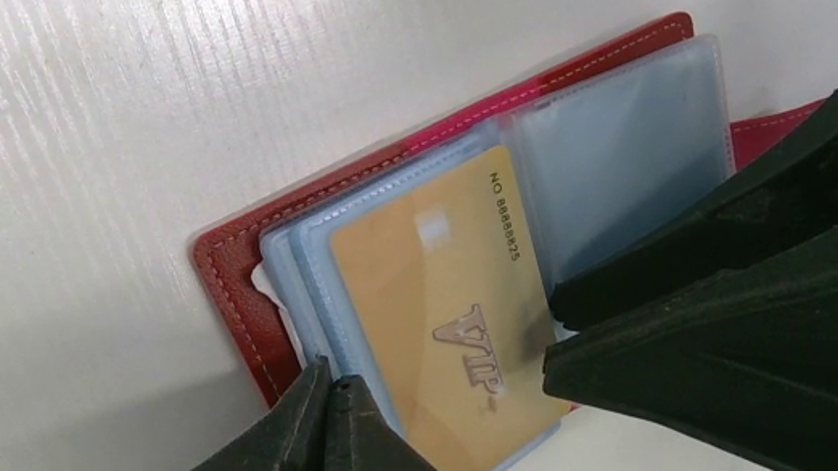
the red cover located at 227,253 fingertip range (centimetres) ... 4.0
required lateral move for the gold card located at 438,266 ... right
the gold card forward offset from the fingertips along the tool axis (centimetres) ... 2.7
